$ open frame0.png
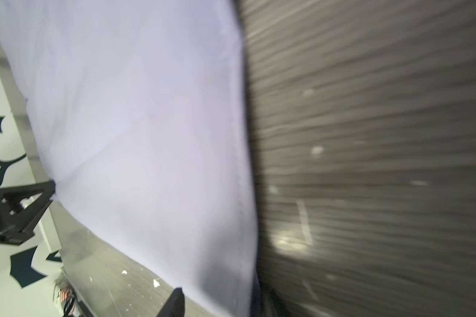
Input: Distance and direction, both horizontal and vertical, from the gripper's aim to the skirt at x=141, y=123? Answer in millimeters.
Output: 40 to the left, 68 up
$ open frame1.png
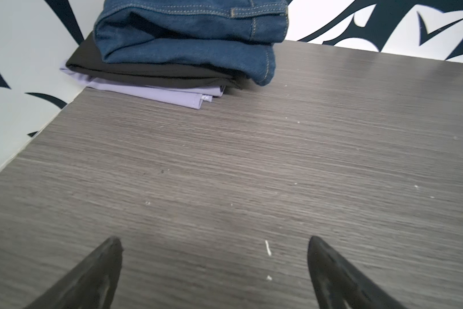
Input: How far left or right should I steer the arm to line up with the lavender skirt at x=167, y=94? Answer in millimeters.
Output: 52 to the left
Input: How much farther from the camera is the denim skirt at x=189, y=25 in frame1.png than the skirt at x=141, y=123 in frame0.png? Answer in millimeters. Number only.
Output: 118
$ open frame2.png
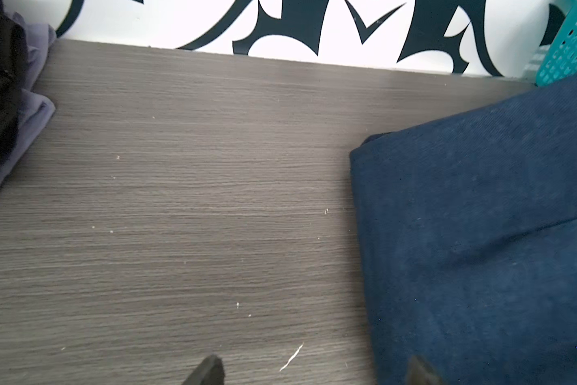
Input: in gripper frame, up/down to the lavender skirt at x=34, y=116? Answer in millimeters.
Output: 53 up
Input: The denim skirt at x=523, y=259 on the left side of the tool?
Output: no
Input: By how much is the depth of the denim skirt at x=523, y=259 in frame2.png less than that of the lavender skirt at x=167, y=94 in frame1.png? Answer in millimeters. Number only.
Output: 63
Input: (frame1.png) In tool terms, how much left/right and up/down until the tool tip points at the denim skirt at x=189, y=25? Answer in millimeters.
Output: 22 to the left, 98 up
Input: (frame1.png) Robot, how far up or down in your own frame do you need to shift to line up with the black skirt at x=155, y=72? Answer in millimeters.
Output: 55 up
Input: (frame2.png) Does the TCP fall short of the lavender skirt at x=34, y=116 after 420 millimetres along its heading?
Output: no
